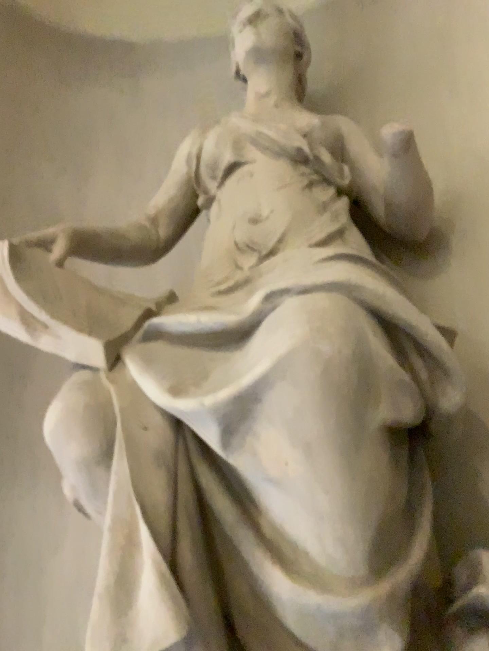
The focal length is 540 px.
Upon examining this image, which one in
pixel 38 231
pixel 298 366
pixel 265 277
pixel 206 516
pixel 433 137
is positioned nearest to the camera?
pixel 298 366

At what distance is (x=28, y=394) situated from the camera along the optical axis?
2.49 meters

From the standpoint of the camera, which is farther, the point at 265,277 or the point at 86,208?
the point at 86,208

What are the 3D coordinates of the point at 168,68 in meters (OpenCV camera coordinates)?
(-0.49, -1.61, 3.37)

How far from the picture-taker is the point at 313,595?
108 centimetres

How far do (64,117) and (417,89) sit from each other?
1949mm

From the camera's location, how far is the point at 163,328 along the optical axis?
1467 mm

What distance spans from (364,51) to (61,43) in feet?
6.05

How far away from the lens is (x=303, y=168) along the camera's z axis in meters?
2.05

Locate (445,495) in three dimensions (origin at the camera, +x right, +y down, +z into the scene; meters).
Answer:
(0.75, 0.64, 2.00)

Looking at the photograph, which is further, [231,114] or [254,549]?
[231,114]

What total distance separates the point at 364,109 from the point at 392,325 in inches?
76.4

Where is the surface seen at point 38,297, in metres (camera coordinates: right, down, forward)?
(-0.57, -0.07, 1.48)

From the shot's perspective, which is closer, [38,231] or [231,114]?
[38,231]

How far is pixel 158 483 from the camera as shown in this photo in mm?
1201

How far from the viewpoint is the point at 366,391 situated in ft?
3.62

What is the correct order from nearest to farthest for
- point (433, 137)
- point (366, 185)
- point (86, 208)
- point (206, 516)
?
1. point (206, 516)
2. point (366, 185)
3. point (433, 137)
4. point (86, 208)

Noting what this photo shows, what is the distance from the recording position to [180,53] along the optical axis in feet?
11.2

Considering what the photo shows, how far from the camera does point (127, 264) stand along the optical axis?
2146 millimetres

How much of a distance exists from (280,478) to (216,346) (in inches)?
16.0

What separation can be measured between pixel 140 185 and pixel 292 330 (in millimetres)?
2233

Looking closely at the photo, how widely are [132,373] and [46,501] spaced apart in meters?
1.38

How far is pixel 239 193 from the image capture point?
2.01 m
